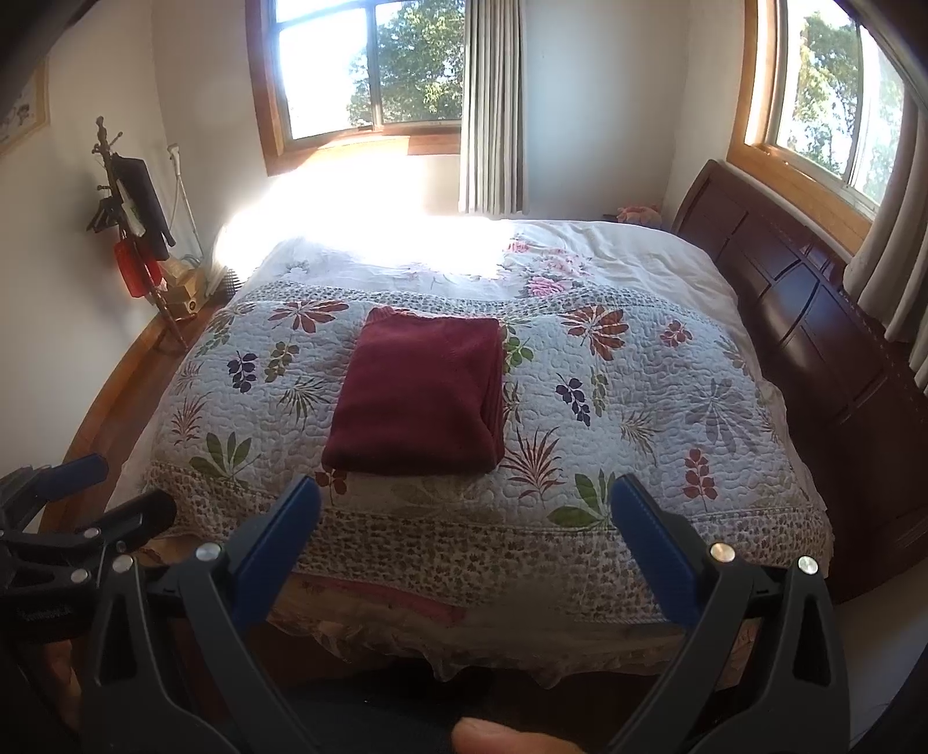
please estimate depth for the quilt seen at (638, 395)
62.8 centimeters
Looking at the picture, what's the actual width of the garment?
23.2 centimeters
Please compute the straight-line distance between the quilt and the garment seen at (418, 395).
42.6 centimeters
